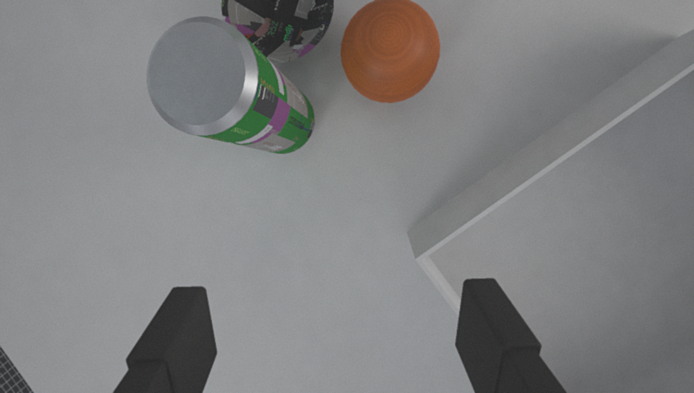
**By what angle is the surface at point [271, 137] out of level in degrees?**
90

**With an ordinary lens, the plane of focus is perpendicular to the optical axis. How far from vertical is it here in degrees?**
83

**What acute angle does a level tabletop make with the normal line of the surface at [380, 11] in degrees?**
61

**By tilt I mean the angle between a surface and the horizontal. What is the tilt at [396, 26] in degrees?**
10

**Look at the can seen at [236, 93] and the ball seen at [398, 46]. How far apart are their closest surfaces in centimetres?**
3.3

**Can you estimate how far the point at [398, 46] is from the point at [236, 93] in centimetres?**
10.7

